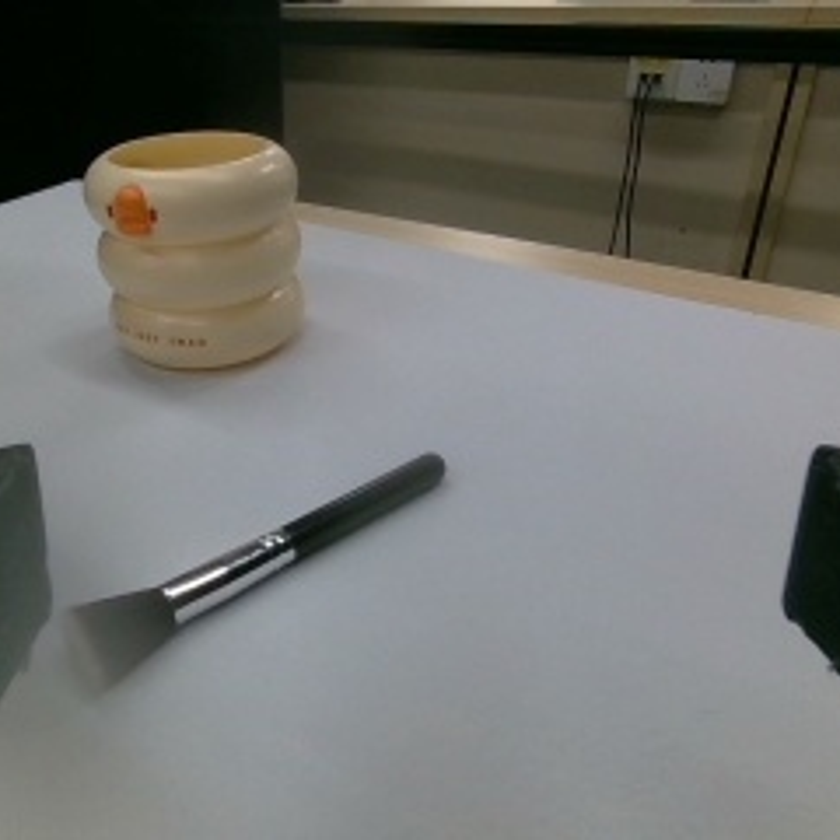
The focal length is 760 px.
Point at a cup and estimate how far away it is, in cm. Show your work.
Position in the image: (197, 250)
Endpoints: (99, 256), (298, 244)
Apparent span = sqrt((298 - 99)**2 + (256 - 244)**2) = 199 px
Real span ~ 9.6 cm
Depth = focal length * real span / apparent span = 760 * 9.6 / 199 = 36.7 cm
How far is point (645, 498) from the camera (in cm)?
28.2
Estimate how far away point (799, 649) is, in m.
0.220
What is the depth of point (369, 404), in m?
0.349
